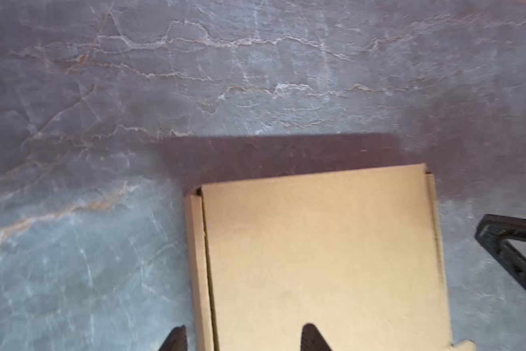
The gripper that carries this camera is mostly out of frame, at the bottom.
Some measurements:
> left or right to line up w/ the narrow cardboard side strip seen at (x=194, y=205)?
It's left for the narrow cardboard side strip seen at (x=194, y=205).
> how much further forward from the fingertips to the narrow cardboard side strip seen at (x=194, y=205)
About 74 mm along the axis.
